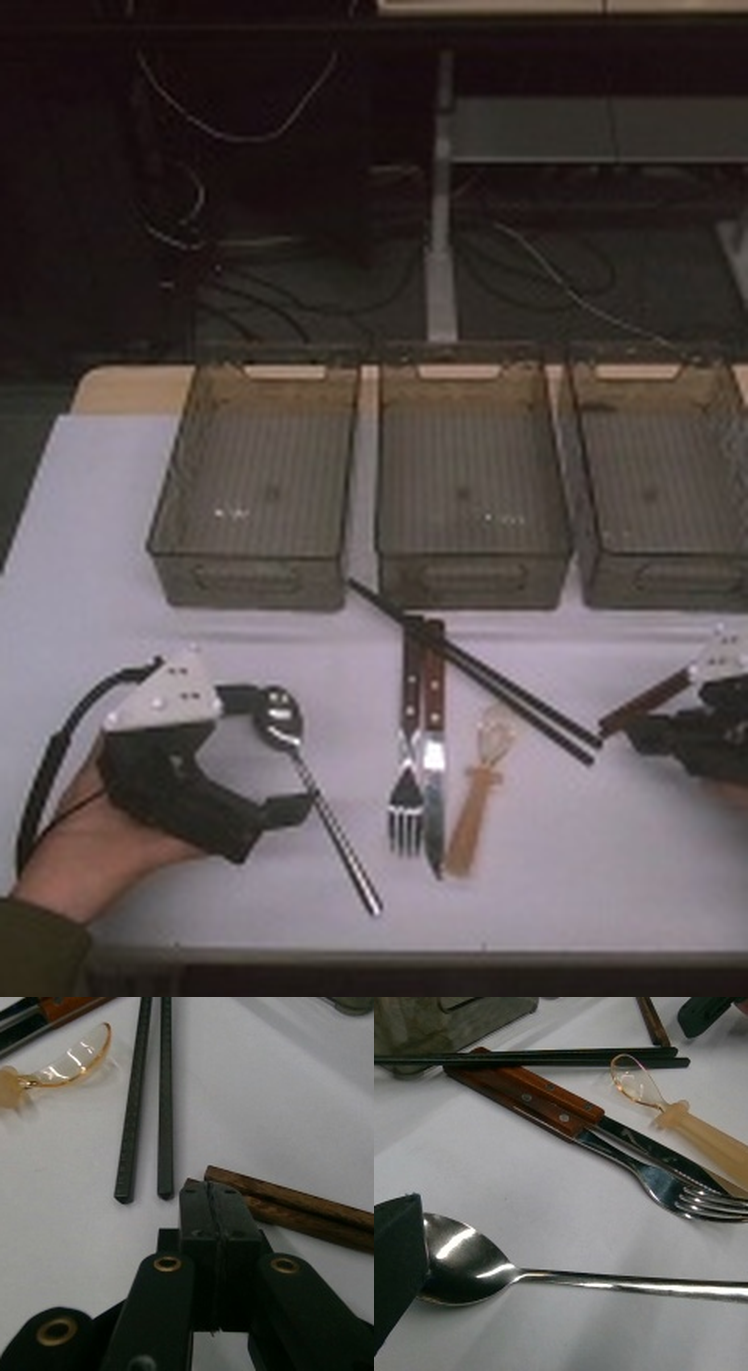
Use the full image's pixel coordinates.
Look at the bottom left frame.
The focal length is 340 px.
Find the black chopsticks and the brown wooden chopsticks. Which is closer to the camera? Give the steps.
Black chopsticks: pixel (165, 1099), depth: about 14.3 cm
Brown wooden chopsticks: pixel (371, 1231), depth: about 10.9 cm
Depths: 10.9 < 14.3
Answer: brown wooden chopsticks
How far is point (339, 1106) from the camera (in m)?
0.134
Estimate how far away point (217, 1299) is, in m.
0.074
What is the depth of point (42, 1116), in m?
0.152
